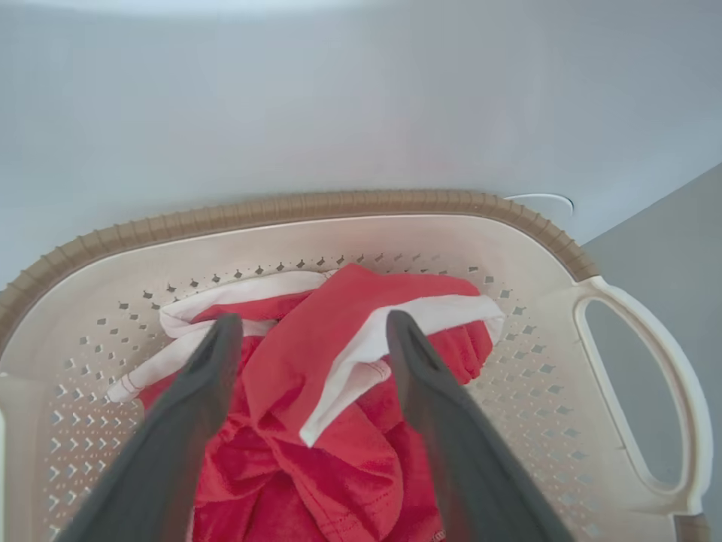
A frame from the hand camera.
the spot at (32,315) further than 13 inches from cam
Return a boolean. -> false
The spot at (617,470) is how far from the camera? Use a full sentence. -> The distance from the camera to the spot at (617,470) is 6.7 inches.
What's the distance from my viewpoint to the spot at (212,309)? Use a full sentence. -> The spot at (212,309) appears at a camera distance of 7.8 inches.
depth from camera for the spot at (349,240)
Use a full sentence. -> Judging by eye, the spot at (349,240) is 7.7 inches from the camera.
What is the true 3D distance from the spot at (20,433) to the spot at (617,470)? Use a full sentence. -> The spot at (617,470) lies at a distance from the spot at (20,433) of about 10.9 inches.
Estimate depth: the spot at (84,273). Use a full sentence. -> The spot at (84,273) lies at roughly 6.1 inches from the camera.
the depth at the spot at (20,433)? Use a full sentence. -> Seen from the camera, the spot at (20,433) lies at a depth of 6.2 inches.
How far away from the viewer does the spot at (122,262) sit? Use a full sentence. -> The depth of the spot at (122,262) is 6.3 inches.
